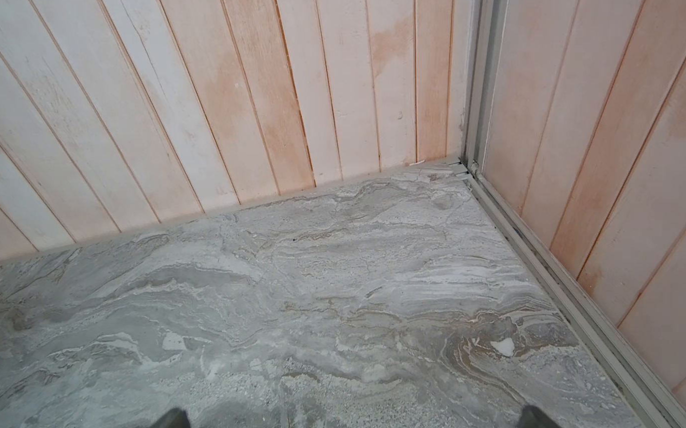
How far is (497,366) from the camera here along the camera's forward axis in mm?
308

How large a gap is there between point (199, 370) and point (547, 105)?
1.606 ft

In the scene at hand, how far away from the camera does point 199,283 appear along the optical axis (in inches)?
18.08

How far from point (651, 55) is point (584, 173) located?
11.8cm

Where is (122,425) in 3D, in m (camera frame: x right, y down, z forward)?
(-0.219, 0.197, 0.328)

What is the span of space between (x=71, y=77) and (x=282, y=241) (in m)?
0.345

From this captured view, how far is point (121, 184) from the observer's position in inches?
21.88

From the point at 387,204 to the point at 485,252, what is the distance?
16.3 cm

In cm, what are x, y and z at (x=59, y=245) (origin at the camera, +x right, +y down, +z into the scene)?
(-49.6, 5.5, 60.3)

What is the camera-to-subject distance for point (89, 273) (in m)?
0.512

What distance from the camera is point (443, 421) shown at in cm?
28.1

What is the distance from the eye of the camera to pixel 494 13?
0.444m

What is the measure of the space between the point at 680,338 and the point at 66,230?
2.733ft

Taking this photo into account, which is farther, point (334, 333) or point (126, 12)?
point (126, 12)

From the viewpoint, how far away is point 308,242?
19.07 inches

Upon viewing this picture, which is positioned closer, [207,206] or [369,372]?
[369,372]

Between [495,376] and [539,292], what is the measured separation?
4.47 inches

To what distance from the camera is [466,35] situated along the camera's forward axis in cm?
48.5

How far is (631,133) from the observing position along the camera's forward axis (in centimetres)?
29.9

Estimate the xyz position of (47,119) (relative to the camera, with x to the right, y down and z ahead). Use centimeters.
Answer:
(-41.7, -12.3, 49.7)

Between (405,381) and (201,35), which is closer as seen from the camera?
(405,381)

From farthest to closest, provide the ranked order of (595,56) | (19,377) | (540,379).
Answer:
1. (19,377)
2. (595,56)
3. (540,379)

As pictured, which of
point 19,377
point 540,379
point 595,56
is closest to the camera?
point 540,379
